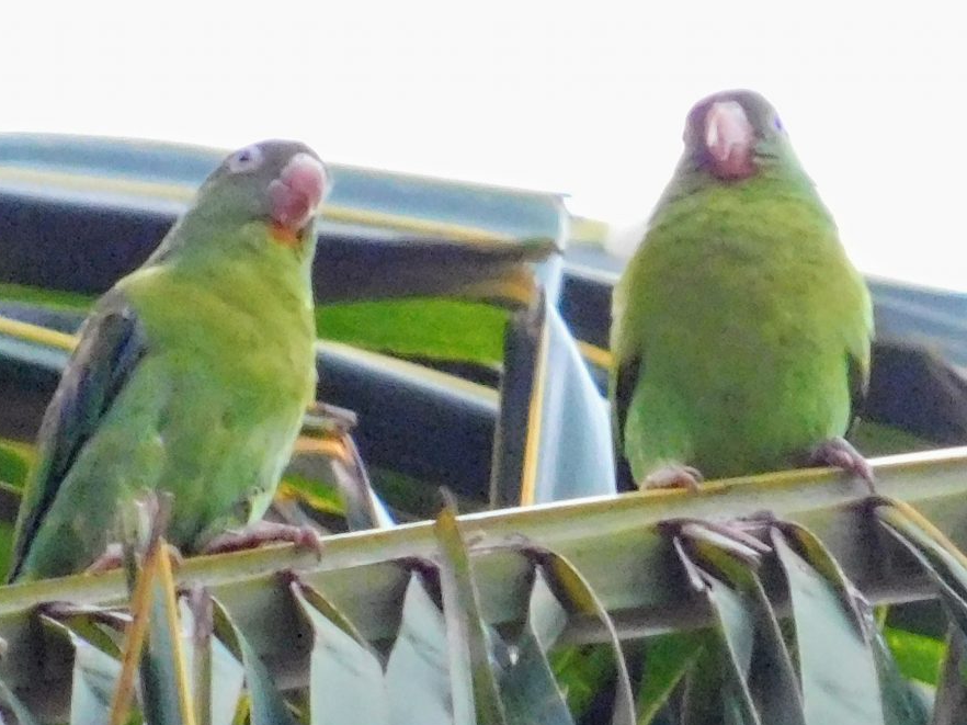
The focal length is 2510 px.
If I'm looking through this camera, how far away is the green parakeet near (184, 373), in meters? 0.72m
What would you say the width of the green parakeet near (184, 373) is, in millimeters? 69mm
